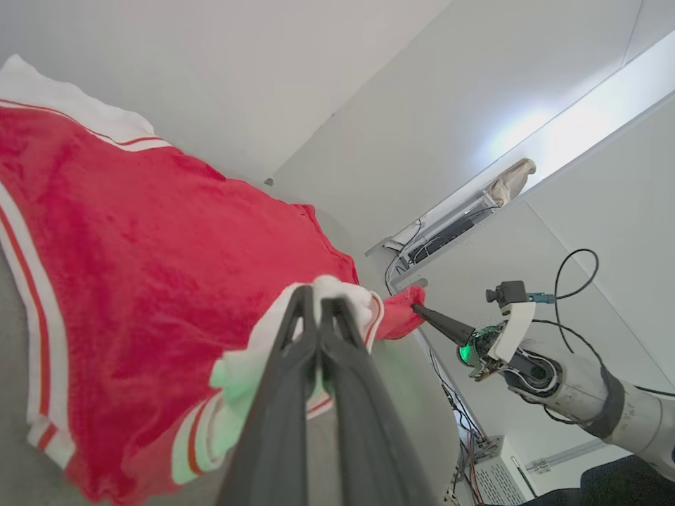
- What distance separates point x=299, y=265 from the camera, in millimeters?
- It's roughly 427 mm from the lens.
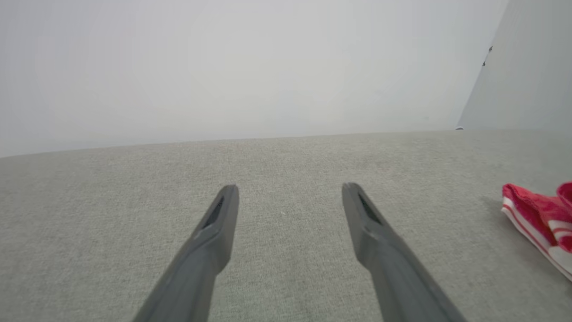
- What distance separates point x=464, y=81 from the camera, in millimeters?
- It's roughly 656 mm from the lens.
